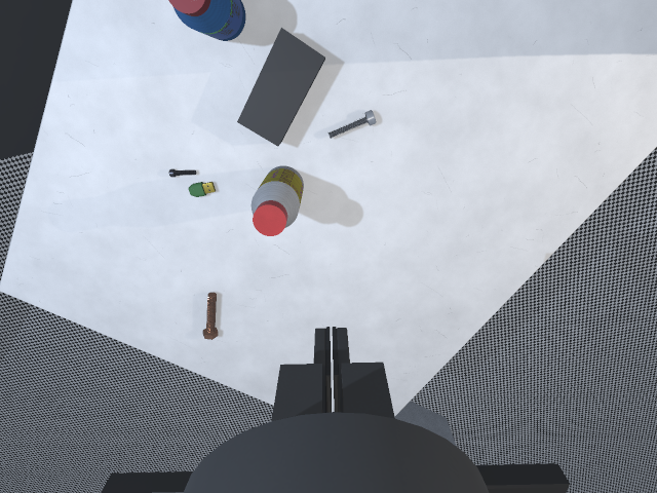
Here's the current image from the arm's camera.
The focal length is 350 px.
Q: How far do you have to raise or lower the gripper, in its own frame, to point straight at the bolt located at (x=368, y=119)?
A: 0.066 meters up
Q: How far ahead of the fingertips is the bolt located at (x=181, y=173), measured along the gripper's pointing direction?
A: 0.289 meters
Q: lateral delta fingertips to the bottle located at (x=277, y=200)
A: 0.046 meters left
